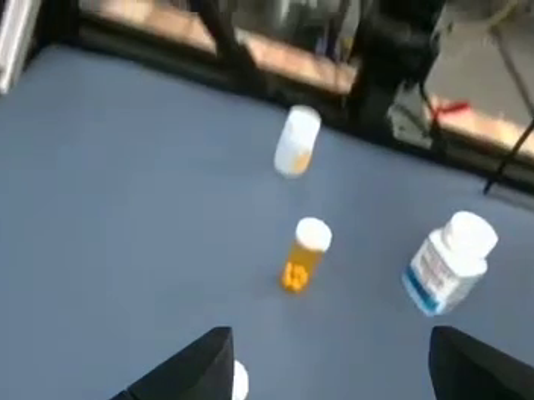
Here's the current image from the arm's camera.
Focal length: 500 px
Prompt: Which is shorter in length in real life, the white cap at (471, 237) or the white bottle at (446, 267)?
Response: the white cap

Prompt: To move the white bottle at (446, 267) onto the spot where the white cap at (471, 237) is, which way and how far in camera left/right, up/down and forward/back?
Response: right by 17 mm / up by 24 mm / back by 9 mm

